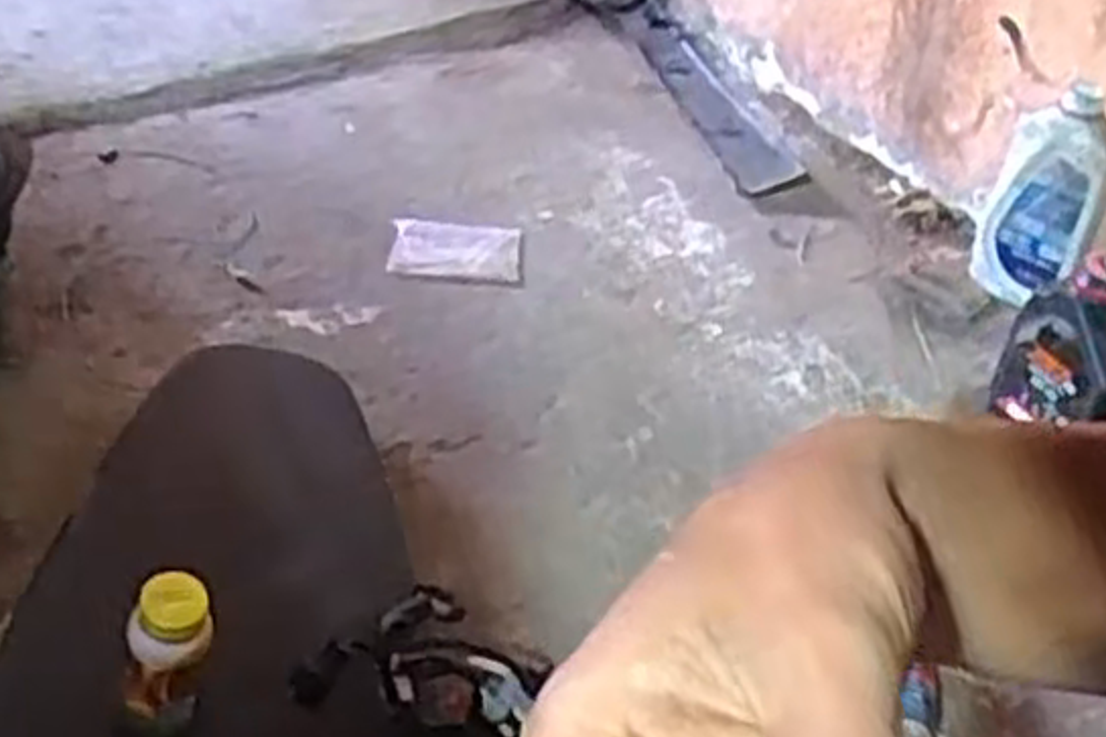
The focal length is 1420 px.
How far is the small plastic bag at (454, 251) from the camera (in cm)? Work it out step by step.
Edges: (390, 248), (523, 260)
Real size ~ 14.3 cm
Apparent size = sqrt((523 - 390)**2 + (260 - 248)**2) = 134 px
Depth = focal length * real size / apparent size = 1420 * 14.3 / 134 = 151.5 cm
